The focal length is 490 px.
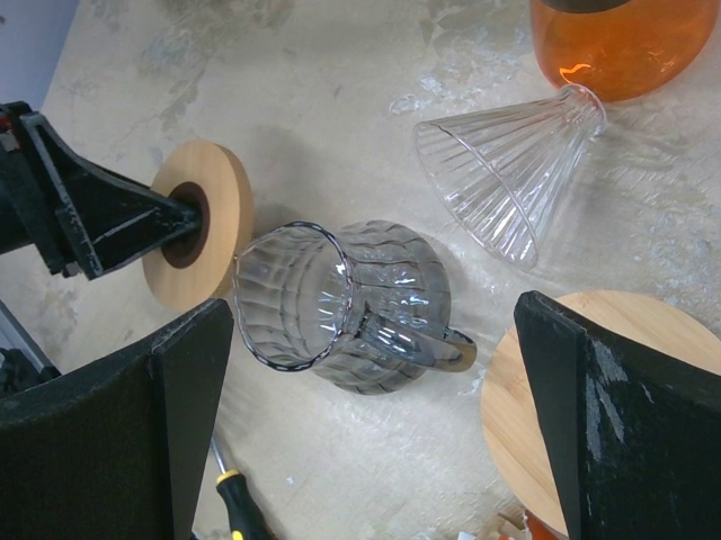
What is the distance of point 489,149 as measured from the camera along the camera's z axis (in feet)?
0.984

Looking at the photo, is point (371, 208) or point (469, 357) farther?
point (371, 208)

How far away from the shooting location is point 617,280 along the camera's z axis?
0.253 m

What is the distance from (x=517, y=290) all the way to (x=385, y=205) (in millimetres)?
110

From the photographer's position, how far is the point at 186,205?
34.1cm

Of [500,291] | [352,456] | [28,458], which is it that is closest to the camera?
[28,458]

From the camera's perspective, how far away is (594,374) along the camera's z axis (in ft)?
0.312

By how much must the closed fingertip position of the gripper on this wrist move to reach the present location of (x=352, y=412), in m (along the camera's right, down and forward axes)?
(-0.007, 0.067, 0.180)

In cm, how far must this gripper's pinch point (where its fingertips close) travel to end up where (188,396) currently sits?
5.3

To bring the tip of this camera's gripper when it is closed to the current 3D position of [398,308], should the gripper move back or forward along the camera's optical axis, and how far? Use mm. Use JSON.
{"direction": "forward", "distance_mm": 98}

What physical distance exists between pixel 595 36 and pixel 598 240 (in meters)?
0.102

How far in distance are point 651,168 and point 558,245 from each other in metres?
0.061

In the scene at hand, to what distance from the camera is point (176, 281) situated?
1.116 feet

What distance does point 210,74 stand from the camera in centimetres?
47.1

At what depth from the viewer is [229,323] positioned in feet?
0.480

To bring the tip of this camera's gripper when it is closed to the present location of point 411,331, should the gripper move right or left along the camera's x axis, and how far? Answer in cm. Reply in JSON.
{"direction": "right", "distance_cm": 2.3}

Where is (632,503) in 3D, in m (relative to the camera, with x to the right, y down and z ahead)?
(0.046, 0.039, 0.080)

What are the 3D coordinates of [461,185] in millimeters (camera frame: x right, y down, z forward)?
(63, -53, 307)

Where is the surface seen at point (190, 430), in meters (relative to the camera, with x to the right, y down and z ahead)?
(-0.040, 0.038, 0.116)

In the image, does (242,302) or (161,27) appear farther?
(161,27)

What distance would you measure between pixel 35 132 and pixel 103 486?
10.08 inches

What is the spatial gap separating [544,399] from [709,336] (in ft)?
0.438

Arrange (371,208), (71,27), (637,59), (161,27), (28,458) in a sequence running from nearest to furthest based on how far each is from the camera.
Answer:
(28,458), (637,59), (371,208), (161,27), (71,27)

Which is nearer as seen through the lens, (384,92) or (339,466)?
(339,466)

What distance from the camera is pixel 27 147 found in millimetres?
270

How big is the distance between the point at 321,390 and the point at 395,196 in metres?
0.145

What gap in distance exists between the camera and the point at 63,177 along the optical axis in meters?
0.285
